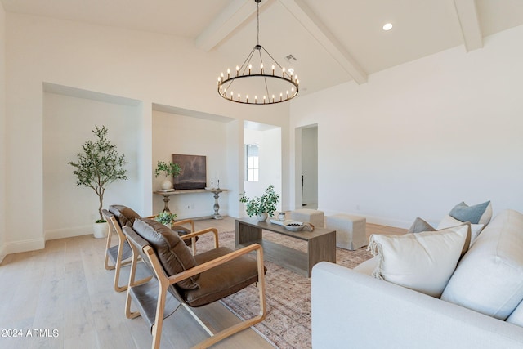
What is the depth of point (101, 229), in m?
4.41
